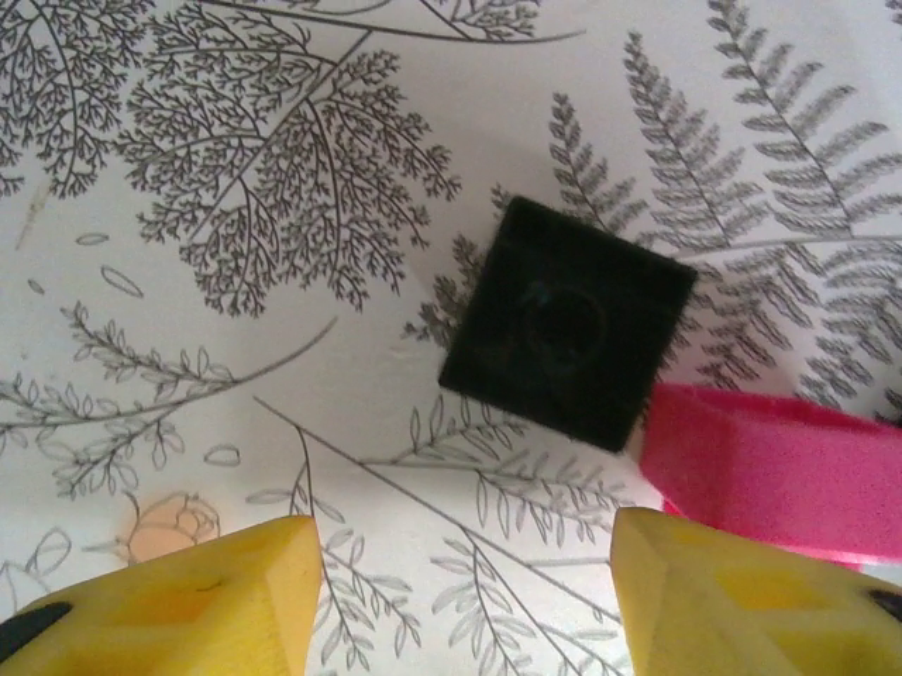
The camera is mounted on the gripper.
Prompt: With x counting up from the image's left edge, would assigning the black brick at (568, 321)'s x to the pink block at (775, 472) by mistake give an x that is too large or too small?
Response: too small

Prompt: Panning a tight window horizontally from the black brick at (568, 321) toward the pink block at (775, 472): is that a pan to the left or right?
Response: right

